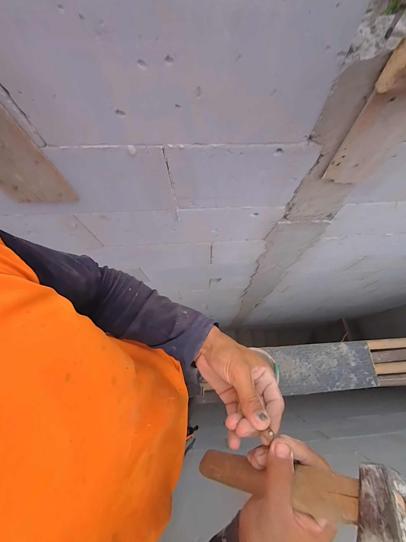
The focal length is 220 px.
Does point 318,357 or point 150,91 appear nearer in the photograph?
point 150,91

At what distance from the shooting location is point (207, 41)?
28.7 cm

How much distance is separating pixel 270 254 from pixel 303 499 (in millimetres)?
813

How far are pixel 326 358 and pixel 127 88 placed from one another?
1.52 metres

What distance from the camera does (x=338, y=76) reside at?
1.055 feet

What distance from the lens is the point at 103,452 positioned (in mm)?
175

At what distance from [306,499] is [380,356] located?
60.33 inches

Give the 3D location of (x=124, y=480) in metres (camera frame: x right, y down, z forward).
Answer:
(-0.068, 0.187, 0.206)

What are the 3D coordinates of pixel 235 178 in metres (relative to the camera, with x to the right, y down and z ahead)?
(0.081, -0.218, 0.523)

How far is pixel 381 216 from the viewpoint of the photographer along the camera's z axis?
67.9cm

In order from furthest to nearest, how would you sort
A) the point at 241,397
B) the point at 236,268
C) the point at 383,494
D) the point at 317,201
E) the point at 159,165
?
the point at 236,268, the point at 317,201, the point at 159,165, the point at 241,397, the point at 383,494

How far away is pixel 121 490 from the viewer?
0.20 m

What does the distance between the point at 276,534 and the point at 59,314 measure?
10.83 inches

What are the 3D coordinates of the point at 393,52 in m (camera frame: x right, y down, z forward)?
(0.260, -0.295, 0.281)

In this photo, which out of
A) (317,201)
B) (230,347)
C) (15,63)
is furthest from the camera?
(317,201)

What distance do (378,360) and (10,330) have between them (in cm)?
171.9

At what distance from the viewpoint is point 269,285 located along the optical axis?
134.8cm

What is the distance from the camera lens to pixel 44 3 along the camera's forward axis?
274mm

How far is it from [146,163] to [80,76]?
0.534 feet

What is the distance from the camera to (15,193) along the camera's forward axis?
1.833 ft

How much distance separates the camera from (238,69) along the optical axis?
320 millimetres

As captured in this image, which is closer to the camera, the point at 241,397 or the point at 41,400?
the point at 41,400
